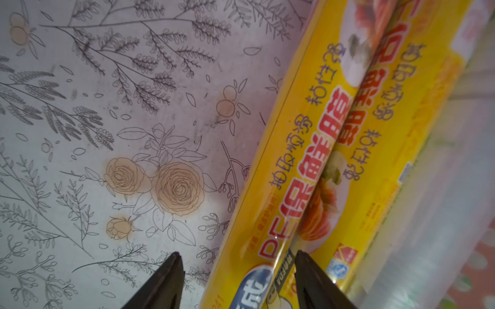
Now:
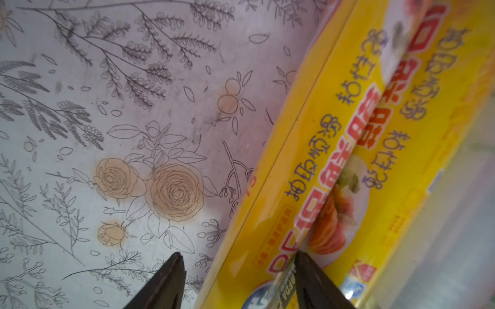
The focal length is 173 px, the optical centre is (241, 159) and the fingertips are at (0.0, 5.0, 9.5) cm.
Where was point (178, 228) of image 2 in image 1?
[181, 222]
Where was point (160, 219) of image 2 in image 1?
[164, 213]
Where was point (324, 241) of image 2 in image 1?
[312, 229]
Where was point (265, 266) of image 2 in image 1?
[257, 250]
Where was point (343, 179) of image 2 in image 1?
[328, 173]
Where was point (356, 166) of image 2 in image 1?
[338, 161]
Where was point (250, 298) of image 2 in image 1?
[245, 280]
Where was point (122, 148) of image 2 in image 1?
[130, 148]
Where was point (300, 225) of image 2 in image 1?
[284, 211]
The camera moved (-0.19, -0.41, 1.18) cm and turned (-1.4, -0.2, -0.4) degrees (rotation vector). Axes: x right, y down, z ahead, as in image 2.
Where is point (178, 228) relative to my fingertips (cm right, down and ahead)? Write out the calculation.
Same point in image 1: (181, 222)
Lens distortion: small
Without the rotation = (181, 222) rotated by (1.4, 0.2, 0.4) degrees = (182, 217)
Disparity in y = 217 − 228 = -11 px
Pixels from centre = 217 − 159 = 58 px
Depth = (focal length × move down − pixels from centre × move ahead) ÷ disparity = (173 × (-0.41) − 58 × 1.18) ÷ (-11) = (-70.93 − 68.44) ÷ (-11) = -139.37 ÷ (-11) = 12.7 cm
Right of the camera ≈ -4.6 cm
Down from the camera ≈ 4.7 cm
From the fingertips = (right, down, depth) − fingertips = (-4.6, 4.7, 12.7) − (0.0, 5.0, 9.5) = (-4.6, -0.3, 3.2) cm
Between the fingers? no
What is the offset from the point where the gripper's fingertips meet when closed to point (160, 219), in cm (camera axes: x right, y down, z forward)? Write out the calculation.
Same point in image 1: (164, 213)
Lens distortion: small
Without the rotation = (164, 213) rotated by (1.4, 0.2, 0.4) degrees = (165, 208)
Disparity in y = 208 − 219 = -11 px
Pixels from centre = 208 − 159 = 49 px
Depth = (focal length × move down − pixels from centre × move ahead) ÷ disparity = (173 × (-0.41) − 49 × 1.18) ÷ (-11) = (-70.93 − 57.82) ÷ (-11) = -128.75 ÷ (-11) = 11.7 cm
Right of the camera ≈ -5.5 cm
Down from the camera ≈ 3.8 cm
From the fingertips = (right, down, depth) − fingertips = (-5.5, 3.8, 11.7) − (0.0, 5.0, 9.5) = (-5.5, -1.2, 2.2) cm
Between the fingers? no
